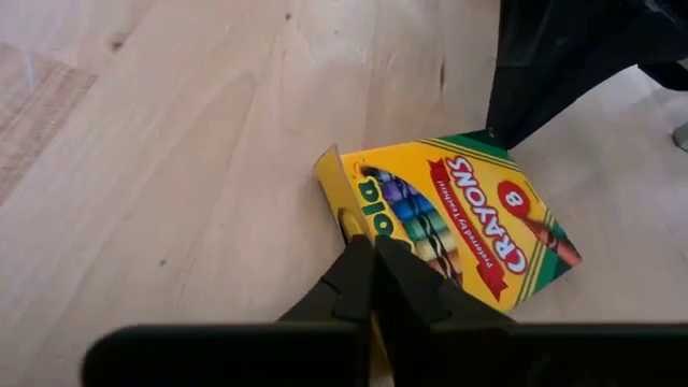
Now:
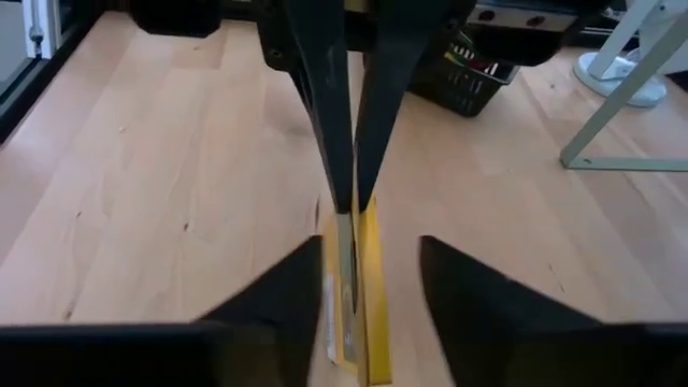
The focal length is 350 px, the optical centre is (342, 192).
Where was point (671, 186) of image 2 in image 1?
out of view
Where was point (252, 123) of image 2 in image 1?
out of view
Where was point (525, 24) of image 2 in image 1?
moved
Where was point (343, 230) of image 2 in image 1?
moved
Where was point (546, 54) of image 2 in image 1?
moved
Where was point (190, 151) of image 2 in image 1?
out of view
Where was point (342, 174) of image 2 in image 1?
moved
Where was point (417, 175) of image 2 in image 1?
hidden
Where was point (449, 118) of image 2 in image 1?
hidden
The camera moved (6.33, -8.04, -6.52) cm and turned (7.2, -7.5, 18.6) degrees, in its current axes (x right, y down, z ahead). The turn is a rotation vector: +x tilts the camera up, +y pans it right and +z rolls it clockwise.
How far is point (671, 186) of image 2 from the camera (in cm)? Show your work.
In image 1: out of view, so can't triangulate
Depth ≈ 32.0 cm
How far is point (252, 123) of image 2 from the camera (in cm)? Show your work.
In image 1: out of view, so can't triangulate
Depth ≈ 30.6 cm
